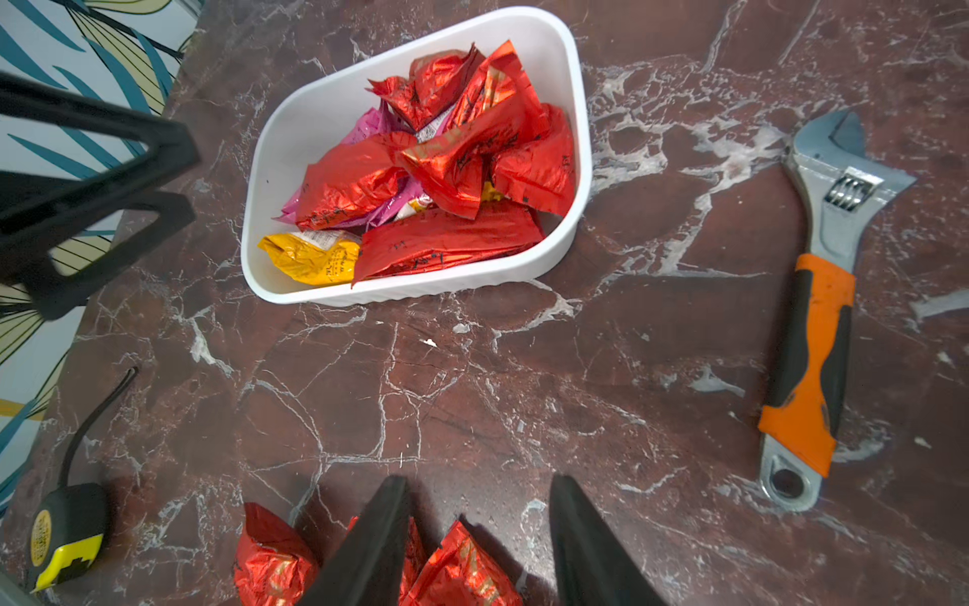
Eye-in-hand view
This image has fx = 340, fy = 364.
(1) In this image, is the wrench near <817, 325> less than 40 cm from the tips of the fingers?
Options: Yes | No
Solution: Yes
